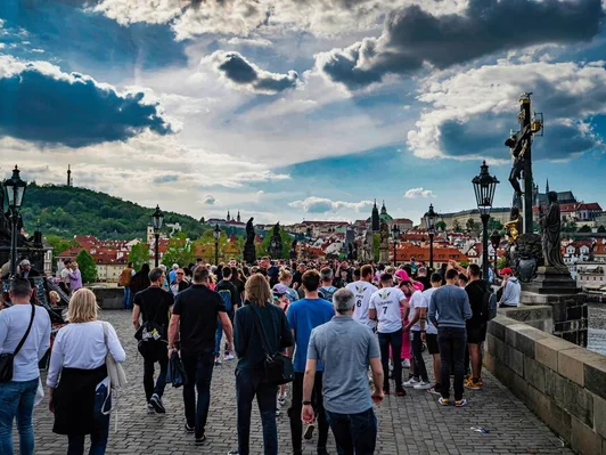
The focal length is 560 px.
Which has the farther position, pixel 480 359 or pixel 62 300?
pixel 62 300

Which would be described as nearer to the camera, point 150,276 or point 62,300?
point 150,276

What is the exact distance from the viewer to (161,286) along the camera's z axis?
7412 mm

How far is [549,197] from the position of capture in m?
17.9

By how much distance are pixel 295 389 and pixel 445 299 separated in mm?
2866

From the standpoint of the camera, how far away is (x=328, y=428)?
6240mm

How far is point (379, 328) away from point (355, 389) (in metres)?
4.07

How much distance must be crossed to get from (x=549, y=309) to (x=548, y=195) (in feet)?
15.1

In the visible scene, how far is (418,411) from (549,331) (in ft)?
31.2

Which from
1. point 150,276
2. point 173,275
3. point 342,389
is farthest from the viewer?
point 173,275

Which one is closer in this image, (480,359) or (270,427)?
(270,427)

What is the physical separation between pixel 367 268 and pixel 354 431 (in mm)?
4796

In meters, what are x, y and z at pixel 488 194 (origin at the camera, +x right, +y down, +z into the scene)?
(4.30, -0.76, 12.78)

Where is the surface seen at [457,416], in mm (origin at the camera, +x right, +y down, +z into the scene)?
(1981, 2427, 7074)

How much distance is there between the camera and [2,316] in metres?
4.94

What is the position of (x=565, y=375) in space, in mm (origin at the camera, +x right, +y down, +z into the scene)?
(2842, 1604, 5937)

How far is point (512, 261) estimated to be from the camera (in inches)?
817

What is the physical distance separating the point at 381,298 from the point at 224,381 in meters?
3.03

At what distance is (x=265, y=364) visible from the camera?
5.18 meters

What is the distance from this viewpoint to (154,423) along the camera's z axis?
264 inches

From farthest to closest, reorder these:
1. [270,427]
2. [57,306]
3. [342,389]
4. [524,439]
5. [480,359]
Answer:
[57,306], [480,359], [524,439], [270,427], [342,389]

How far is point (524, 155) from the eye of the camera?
23010mm

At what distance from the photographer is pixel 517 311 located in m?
12.6
